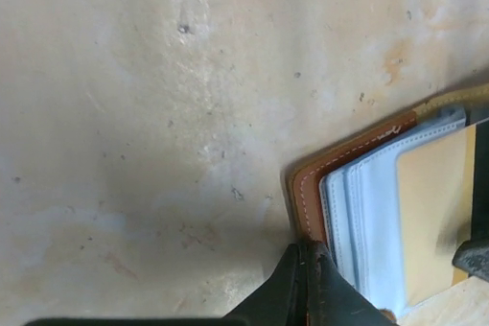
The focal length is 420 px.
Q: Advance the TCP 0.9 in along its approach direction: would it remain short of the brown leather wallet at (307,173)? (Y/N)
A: N
